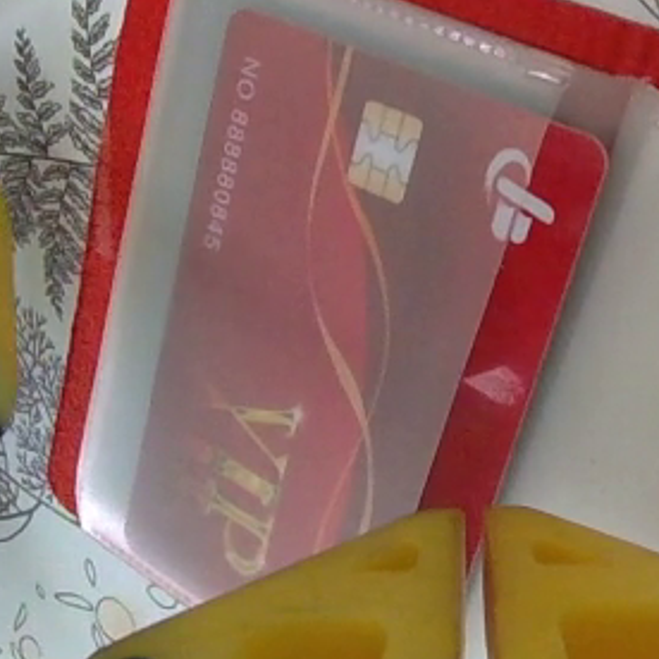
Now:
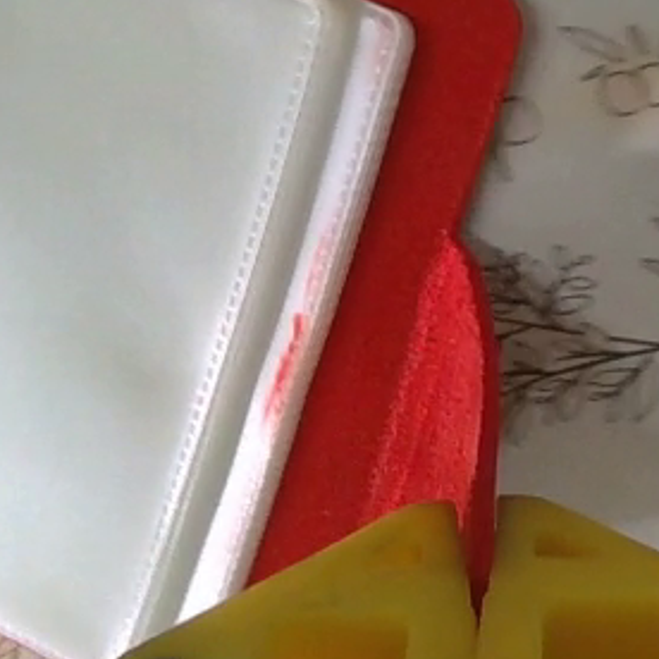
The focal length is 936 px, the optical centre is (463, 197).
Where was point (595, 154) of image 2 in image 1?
out of view
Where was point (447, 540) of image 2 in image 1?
on the gripper
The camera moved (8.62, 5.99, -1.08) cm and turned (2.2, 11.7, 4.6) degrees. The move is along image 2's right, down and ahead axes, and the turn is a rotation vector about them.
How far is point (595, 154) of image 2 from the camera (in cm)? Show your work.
Same point in image 1: out of view, so can't triangulate
Estimated depth ≈ 10.7 cm
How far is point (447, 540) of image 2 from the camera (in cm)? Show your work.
Same point in image 1: it moves with the camera, so can't triangulate
Estimated depth ≈ 8.1 cm
